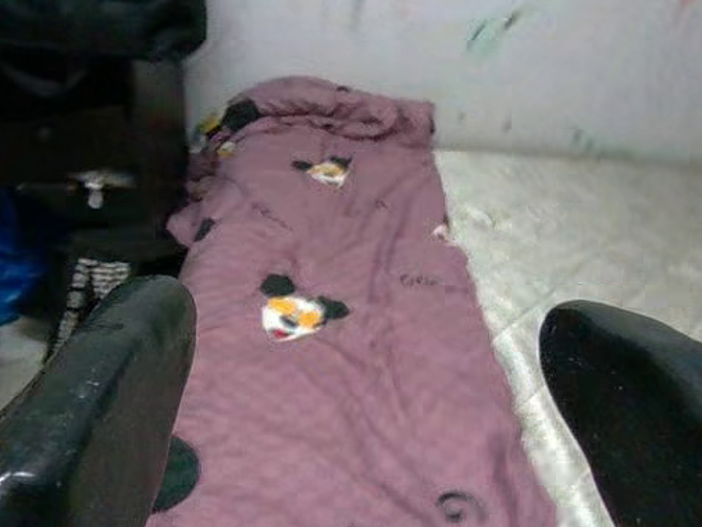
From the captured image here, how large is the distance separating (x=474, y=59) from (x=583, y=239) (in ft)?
1.74

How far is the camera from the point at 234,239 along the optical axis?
0.87m

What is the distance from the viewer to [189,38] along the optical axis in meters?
0.95

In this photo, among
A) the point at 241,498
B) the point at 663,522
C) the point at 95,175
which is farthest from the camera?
the point at 95,175

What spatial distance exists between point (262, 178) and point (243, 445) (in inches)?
24.33

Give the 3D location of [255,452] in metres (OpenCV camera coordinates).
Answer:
(-0.093, 0.183, 0.536)

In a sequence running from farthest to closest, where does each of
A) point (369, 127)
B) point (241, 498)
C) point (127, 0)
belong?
point (369, 127)
point (127, 0)
point (241, 498)

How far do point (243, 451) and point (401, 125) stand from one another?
900mm

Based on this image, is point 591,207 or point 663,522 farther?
point 591,207

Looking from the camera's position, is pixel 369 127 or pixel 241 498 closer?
pixel 241 498

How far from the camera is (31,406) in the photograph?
59 mm

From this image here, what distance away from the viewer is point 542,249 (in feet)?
3.26

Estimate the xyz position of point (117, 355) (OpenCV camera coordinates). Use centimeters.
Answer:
(-2.9, 1.1, 6.9)

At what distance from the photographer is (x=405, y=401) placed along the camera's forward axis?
2.014 ft

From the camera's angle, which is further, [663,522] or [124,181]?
[124,181]

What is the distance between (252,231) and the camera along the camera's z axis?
0.89 meters

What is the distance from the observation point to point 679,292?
2.987 feet

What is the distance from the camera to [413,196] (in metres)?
1.05

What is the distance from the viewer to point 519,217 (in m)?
1.10

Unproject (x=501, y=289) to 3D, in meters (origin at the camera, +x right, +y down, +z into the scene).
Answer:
(0.229, 0.041, 0.866)

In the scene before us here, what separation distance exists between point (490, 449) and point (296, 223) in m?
0.51

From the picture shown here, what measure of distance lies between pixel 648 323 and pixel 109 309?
7.9cm

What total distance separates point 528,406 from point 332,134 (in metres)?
0.80
